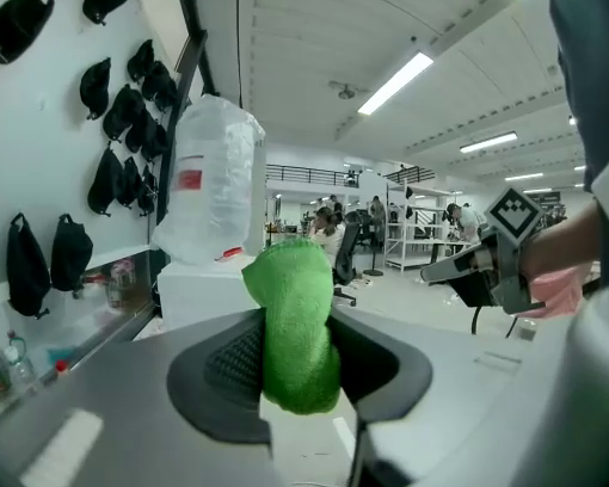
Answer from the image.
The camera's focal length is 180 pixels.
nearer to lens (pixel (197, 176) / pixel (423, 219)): Pixel (197, 176).
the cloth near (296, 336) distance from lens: 9 cm.
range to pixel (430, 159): 400 cm.
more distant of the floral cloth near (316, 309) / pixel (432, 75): Not in frame.
